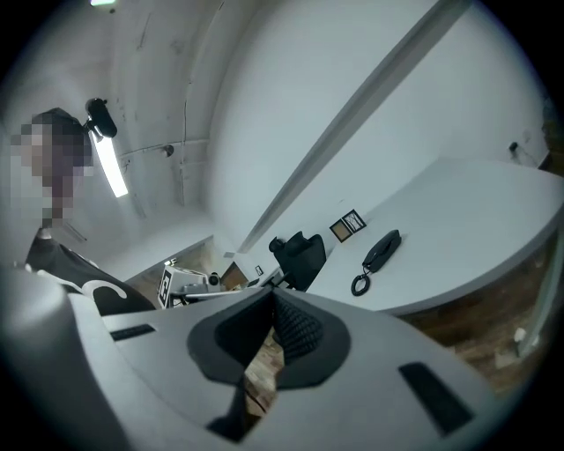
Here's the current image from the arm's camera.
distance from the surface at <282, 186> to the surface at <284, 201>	25 centimetres
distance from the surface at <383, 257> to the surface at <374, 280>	8 centimetres
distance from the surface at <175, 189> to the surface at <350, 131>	303 centimetres
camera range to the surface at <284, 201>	151 centimetres
